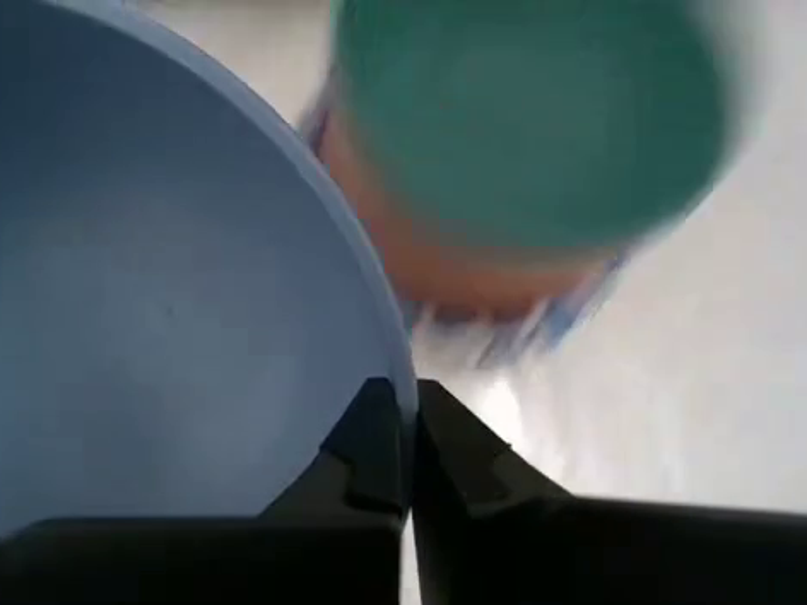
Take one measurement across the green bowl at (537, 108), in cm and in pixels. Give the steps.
Real size ≈ 13.0 cm
Edge pixels: (353, 126), (725, 126)
Apparent size = 725 - 353 = 372 px
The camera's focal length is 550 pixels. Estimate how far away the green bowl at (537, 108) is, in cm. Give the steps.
Depth = focal length * real size / apparent size = 550 * 13.0 / 372 = 19.2 cm
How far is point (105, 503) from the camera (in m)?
0.14
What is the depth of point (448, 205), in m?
0.20
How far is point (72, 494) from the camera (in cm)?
14.4
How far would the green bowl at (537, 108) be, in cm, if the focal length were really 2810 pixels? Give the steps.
Depth = focal length * real size / apparent size = 2810 * 13.0 / 372 = 98.2 cm
